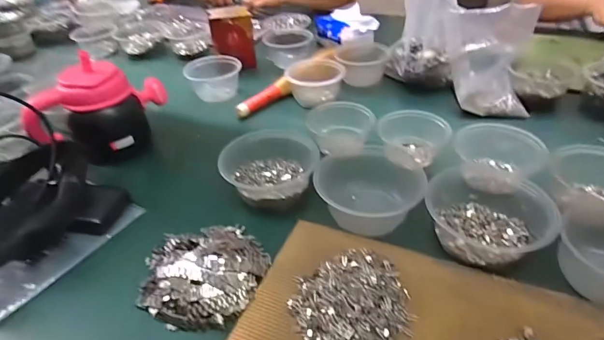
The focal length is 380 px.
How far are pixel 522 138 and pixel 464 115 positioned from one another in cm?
16.3

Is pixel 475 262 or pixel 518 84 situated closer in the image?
pixel 475 262

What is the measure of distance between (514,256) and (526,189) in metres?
0.10

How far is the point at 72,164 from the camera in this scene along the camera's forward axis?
514mm

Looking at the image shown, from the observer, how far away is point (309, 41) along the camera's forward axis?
34.10 inches

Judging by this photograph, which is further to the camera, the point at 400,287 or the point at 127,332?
the point at 127,332

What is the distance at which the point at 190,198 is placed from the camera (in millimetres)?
704

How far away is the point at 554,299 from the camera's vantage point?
38.6cm

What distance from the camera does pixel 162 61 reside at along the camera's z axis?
0.96 metres

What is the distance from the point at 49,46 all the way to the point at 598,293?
4.289 ft

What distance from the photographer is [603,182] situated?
0.64 m

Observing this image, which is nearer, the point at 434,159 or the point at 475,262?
the point at 475,262

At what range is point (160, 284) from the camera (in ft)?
1.36

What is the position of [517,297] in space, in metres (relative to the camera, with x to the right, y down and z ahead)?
(0.222, 0.132, 0.394)

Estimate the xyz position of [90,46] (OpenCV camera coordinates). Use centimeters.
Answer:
(-54.2, -31.7, 97.5)

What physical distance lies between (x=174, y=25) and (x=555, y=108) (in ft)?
3.19

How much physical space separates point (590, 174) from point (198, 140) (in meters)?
0.69

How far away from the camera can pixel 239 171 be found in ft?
1.85

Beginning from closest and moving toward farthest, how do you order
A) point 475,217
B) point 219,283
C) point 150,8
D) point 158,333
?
point 219,283 < point 475,217 < point 158,333 < point 150,8

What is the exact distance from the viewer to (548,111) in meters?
0.70

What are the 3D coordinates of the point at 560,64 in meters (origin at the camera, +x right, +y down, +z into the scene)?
(0.492, -0.201, 0.725)

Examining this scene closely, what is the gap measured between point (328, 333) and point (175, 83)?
692 millimetres

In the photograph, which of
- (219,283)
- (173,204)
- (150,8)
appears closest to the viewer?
(219,283)
